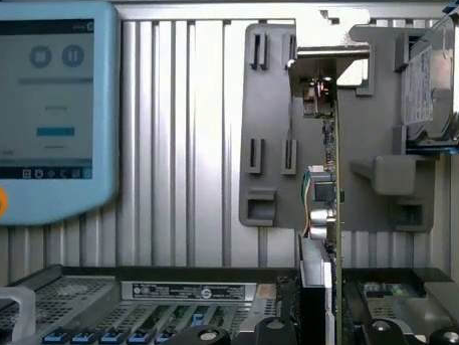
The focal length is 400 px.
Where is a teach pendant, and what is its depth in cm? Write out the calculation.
Location: (37, 110)
Opposite edges: (43, 2), (43, 223)
Size in pixels = 223 - 2 = 221 px
Actual size ≈ 22.5 cm
Distance from the camera = focal length * actual size / size in pixels = 400 * 22.5 / 221 = 40.7 cm
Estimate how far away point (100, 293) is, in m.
0.38
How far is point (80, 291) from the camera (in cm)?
38.3
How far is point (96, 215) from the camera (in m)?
0.43
